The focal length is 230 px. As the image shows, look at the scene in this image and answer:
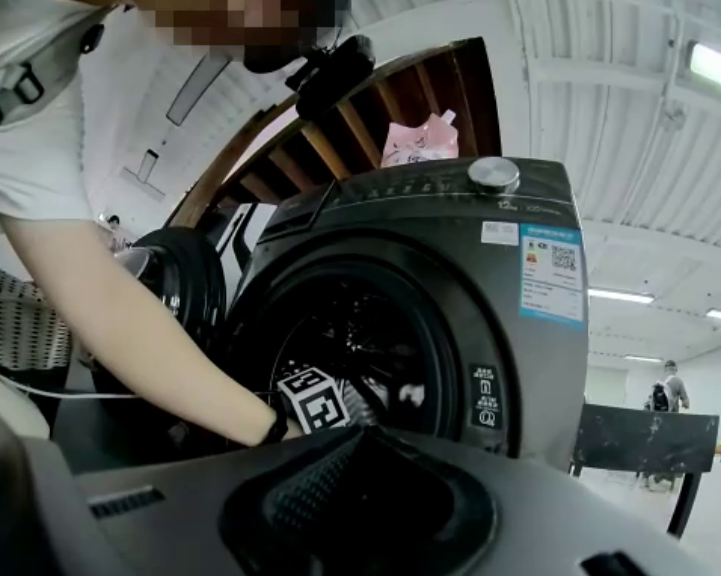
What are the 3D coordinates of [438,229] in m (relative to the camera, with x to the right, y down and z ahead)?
(0.092, -0.071, 0.261)

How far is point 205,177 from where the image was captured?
1499mm

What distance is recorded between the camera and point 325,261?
34.8 cm

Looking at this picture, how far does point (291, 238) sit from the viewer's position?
0.421 meters

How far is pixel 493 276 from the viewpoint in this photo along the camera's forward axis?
20.4cm

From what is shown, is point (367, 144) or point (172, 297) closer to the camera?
point (172, 297)

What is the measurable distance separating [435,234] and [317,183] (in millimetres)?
1769

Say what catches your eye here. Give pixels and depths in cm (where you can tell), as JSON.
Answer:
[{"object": "dark table", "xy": [641, 436]}, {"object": "woven basket", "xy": [8, 323]}, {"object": "dark grey washing machine", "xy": [490, 288], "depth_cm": 20.0}, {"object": "distant person", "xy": [670, 385]}]

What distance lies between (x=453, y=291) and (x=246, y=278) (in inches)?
16.71

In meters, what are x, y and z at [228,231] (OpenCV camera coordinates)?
(-0.541, -0.242, 0.868)

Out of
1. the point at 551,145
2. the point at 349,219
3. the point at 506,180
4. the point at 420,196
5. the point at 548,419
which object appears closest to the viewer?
the point at 548,419

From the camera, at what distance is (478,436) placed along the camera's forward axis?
158 mm

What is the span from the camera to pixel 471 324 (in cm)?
20.0

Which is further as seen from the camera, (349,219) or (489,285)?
(349,219)

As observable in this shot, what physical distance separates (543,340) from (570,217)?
0.145m

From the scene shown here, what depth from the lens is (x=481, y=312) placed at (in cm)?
19.8

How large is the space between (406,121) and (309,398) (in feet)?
6.305

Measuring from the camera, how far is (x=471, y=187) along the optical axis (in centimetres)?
26.9
